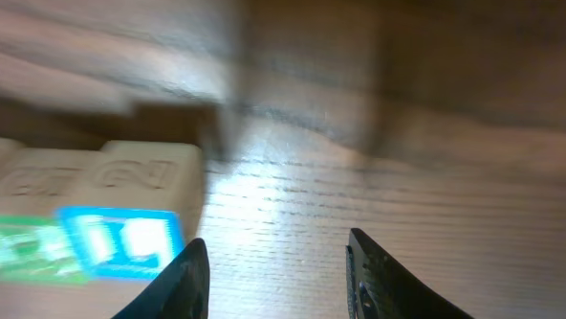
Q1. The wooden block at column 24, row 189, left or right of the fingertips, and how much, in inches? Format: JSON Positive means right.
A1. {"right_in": -2.8}

